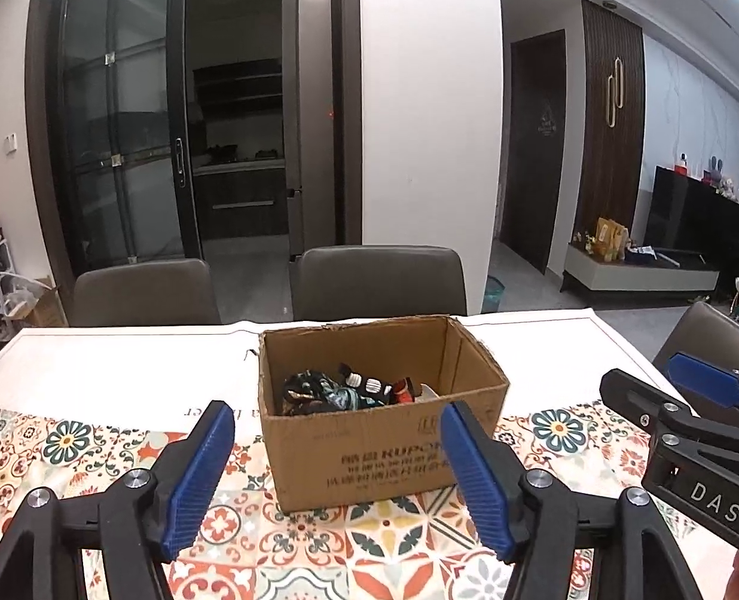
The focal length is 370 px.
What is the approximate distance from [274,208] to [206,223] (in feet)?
2.278

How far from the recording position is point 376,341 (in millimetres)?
439

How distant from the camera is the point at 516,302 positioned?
8.062 feet

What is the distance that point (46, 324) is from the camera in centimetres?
130.1

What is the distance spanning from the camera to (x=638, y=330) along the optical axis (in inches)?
83.47

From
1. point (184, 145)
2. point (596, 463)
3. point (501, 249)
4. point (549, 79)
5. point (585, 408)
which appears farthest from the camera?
point (501, 249)

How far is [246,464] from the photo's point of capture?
405mm

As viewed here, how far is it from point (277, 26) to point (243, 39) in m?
0.340

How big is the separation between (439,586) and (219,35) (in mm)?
3885

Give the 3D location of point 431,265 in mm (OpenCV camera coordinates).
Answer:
(138, -77, 803)

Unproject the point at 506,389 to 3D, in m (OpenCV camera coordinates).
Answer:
(0.132, 0.084, 0.327)

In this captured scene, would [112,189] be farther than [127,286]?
Yes

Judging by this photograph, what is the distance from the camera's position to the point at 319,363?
1.421 ft

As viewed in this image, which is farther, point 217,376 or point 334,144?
point 334,144

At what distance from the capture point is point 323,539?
32.2 cm

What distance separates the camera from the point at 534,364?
1.991 feet

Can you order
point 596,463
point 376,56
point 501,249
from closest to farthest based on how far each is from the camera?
point 596,463 < point 376,56 < point 501,249

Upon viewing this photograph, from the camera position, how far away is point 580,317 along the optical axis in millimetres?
766

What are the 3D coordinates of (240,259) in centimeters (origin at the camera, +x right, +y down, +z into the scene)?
(-111.2, -35.5, 302.7)

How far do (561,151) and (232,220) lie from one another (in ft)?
9.827

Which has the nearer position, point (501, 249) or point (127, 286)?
point (127, 286)

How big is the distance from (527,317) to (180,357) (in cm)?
71.4

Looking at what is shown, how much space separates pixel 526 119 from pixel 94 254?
3570 millimetres
